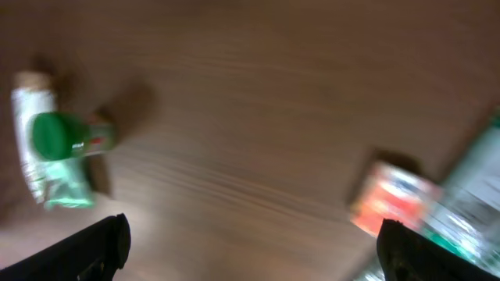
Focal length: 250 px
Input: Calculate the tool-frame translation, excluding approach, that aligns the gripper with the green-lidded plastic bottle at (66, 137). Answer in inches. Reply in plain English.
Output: The in-plane displacement from the gripper axis to the green-lidded plastic bottle at (66, 137) amounts to 9.5 in left and 2.5 in down.
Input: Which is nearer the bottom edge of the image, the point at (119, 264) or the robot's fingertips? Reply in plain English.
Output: The point at (119, 264) is closer to the bottom edge than the robot's fingertips.
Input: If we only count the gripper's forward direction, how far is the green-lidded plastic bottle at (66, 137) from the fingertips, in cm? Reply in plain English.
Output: For the fingertips to be even with the green-lidded plastic bottle at (66, 137), the arm must advance 22.9 cm.
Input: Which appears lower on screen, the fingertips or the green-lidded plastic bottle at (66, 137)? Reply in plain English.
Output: In the photo, the fingertips appear lower than the green-lidded plastic bottle at (66, 137).
